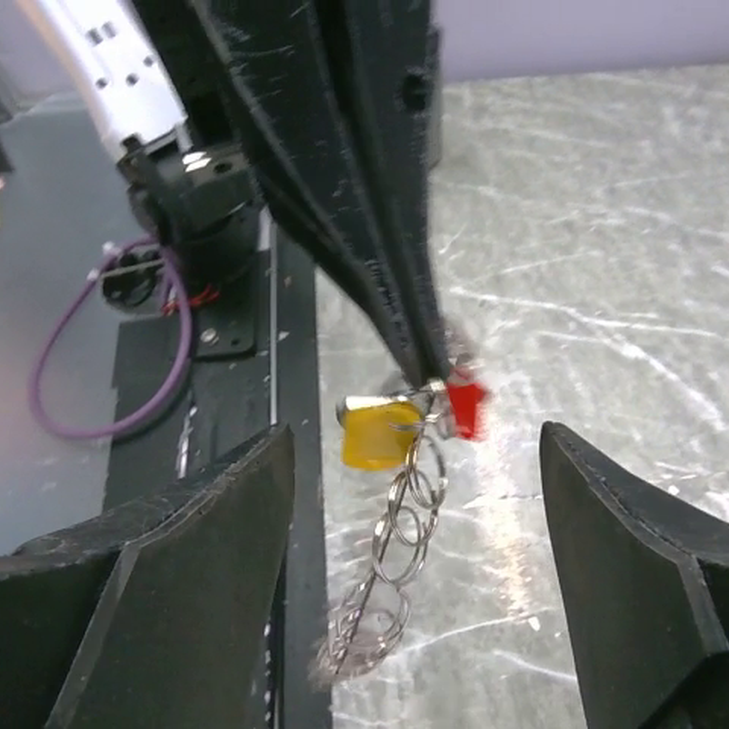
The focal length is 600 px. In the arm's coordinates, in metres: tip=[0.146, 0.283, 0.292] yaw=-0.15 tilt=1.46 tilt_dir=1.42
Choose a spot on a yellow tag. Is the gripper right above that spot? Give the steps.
Yellow tag: at (380, 433)
Where the gripper would land: (418, 483)
Gap right in the image ~ -0.011 m
Gap up in the image ~ 0.013 m
Image right, in the arm's axes = (cos(yaw), sin(yaw)) = (cos(-0.15), sin(-0.15)) = (0.989, -0.149)
Image up, in the arm's axes = (-sin(yaw), cos(yaw)) = (0.149, 0.989)
Move = gap right * image right + gap up * image up = -0.011 * (0.989, -0.149) + 0.013 * (0.149, 0.989) = (-0.009, 0.014) m
Goal = tip + move = (0.146, 0.283) + (-0.009, 0.014) = (0.137, 0.297) m
Length of the move = sqrt((-0.009)**2 + 0.014**2) = 0.017 m
Lined up (within 0.02 m)? 0.017 < 0.02, so yes
